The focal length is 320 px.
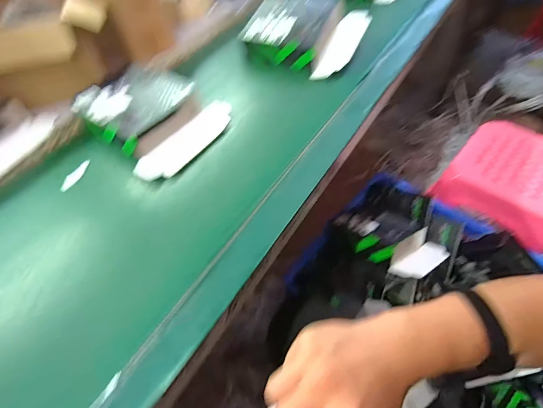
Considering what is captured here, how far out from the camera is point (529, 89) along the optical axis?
130.4cm

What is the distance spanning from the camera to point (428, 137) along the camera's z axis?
1610mm

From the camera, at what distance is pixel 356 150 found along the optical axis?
6.068 feet

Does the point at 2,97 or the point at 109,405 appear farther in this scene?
the point at 2,97

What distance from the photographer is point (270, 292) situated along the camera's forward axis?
1.15m

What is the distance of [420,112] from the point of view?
1.61 m

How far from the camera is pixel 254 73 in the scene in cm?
74.4

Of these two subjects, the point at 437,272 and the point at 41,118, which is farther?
the point at 437,272

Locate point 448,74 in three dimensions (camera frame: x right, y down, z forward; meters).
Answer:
(0.775, -0.567, 1.438)

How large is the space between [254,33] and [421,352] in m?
0.70

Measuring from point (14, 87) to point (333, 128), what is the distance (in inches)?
24.12

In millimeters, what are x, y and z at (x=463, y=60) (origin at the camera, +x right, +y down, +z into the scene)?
(791, -589, 1354)

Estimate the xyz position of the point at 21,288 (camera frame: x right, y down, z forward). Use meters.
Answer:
(-0.370, 0.125, 0.473)

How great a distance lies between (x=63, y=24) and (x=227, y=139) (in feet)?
1.18

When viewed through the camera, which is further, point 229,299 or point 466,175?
point 466,175

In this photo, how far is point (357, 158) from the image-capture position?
1.84 m

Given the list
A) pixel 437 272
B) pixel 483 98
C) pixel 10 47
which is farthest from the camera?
pixel 483 98

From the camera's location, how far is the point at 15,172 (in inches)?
22.67

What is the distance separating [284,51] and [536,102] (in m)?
1.16

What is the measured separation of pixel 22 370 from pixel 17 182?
30.1 cm

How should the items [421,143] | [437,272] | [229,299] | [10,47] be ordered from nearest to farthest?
[229,299], [10,47], [437,272], [421,143]

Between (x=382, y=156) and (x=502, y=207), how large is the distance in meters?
0.89

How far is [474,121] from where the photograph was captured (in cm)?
148.2
